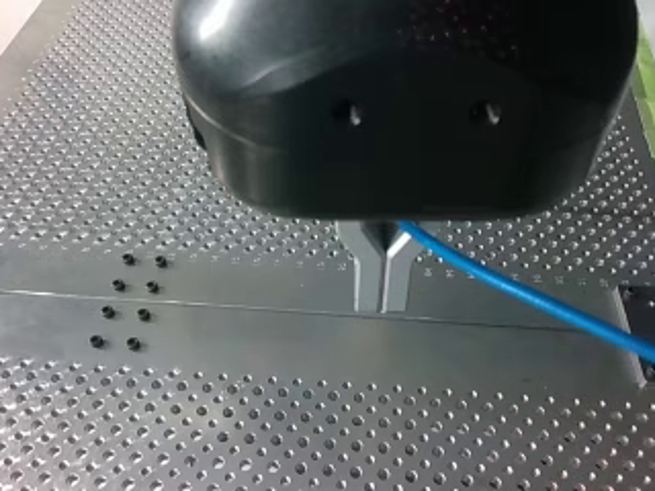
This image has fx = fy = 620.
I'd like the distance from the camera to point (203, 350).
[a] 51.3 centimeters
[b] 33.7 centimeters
a
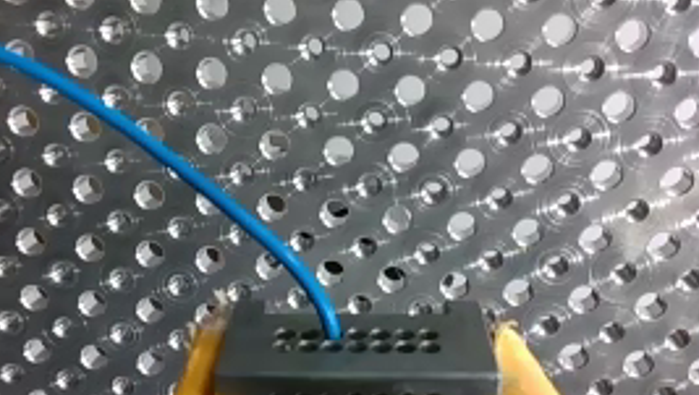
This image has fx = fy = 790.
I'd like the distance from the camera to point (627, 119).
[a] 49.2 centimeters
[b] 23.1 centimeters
b
